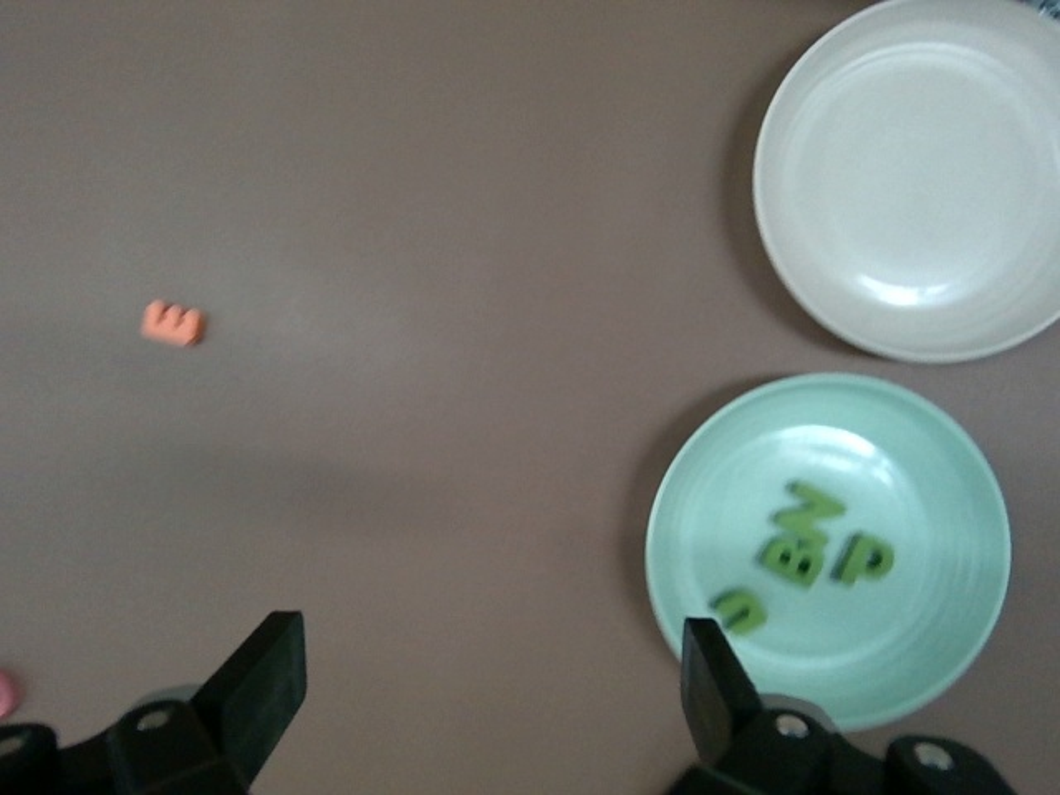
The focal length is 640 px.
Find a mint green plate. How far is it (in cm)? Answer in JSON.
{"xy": [830, 520], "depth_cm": 37.3}
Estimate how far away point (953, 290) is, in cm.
36.6
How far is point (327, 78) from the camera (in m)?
0.384
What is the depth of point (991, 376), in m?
0.370
